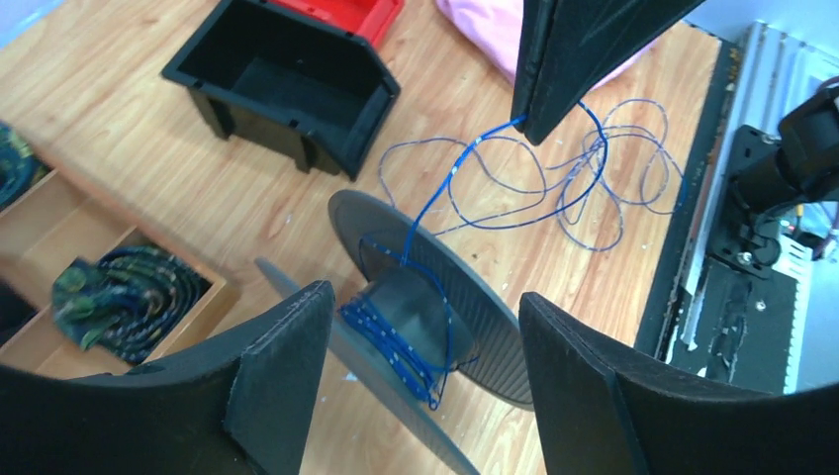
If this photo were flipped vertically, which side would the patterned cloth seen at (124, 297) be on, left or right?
Left.
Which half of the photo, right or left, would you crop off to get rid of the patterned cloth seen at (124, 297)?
Left.
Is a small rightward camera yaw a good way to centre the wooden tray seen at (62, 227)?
No.
